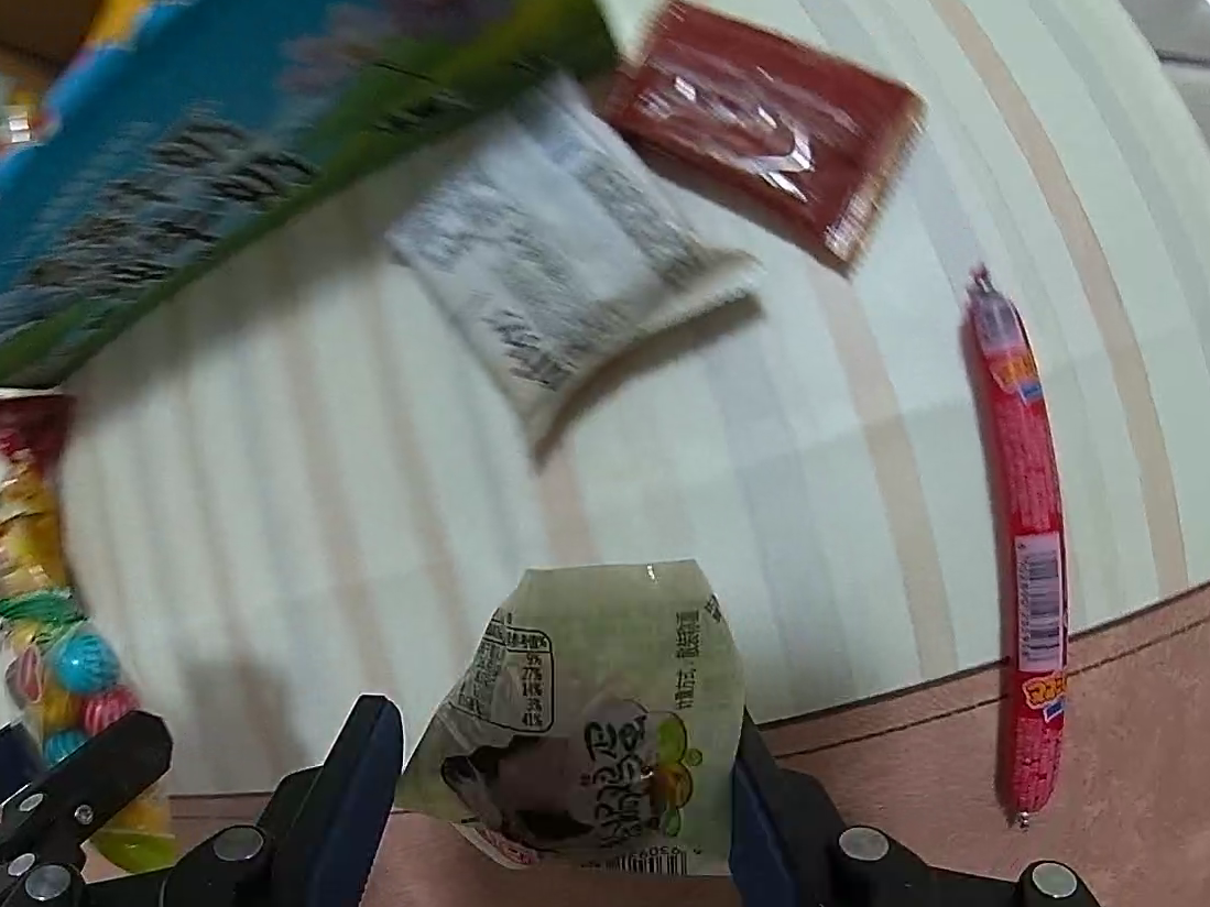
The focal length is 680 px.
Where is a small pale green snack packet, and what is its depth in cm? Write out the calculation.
Pixel: (598, 736)
Opposite edges: (443, 702), (744, 722)
Size in the image = √((744 - 443)² + (722 - 702)²) = 302 px
Actual size ≈ 4.9 cm
Depth = focal length × actual size / size in the image = 680 × 4.9 / 302 = 11.0 cm
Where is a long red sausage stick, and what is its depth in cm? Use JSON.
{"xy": [1027, 549], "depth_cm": 13.7}
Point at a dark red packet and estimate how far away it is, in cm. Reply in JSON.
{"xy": [763, 120], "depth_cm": 15.3}
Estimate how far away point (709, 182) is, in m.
0.166
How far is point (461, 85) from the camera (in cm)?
15.9
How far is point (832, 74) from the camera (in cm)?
14.5
